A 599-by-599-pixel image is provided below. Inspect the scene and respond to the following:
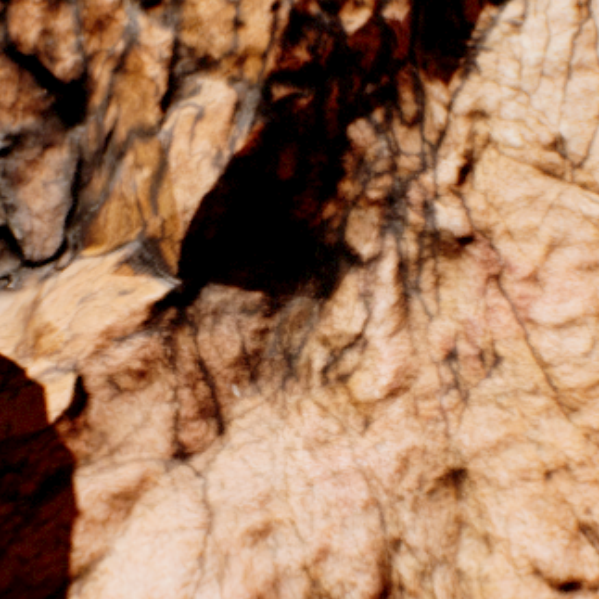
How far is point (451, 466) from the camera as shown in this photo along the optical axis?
9047 millimetres

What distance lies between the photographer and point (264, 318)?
11056 mm

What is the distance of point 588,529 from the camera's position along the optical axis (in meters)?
8.63

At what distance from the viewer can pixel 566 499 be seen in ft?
28.9

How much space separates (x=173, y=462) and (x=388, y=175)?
6.41 metres

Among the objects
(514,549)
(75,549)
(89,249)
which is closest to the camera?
(75,549)

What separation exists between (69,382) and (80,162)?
575 centimetres

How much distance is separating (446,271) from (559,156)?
382 centimetres

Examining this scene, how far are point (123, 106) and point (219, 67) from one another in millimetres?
2011

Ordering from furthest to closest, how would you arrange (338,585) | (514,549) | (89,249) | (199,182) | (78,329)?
(89,249) → (199,182) → (78,329) → (514,549) → (338,585)

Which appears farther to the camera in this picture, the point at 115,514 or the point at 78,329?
the point at 78,329

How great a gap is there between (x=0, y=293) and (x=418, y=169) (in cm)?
856

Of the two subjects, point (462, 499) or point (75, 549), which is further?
point (462, 499)

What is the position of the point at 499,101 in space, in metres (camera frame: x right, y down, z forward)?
(4.06, -3.95, 12.61)

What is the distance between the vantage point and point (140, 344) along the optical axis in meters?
9.30

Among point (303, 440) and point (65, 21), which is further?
point (65, 21)

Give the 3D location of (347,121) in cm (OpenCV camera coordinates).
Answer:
(88, -321, 1137)

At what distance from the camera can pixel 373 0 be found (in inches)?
455

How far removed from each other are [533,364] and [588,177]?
4545mm

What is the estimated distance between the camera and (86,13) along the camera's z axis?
1210 cm

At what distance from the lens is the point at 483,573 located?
27.3ft

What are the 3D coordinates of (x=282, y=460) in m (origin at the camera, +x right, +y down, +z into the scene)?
(-0.26, 2.50, 8.86)

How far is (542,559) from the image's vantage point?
27.3 feet
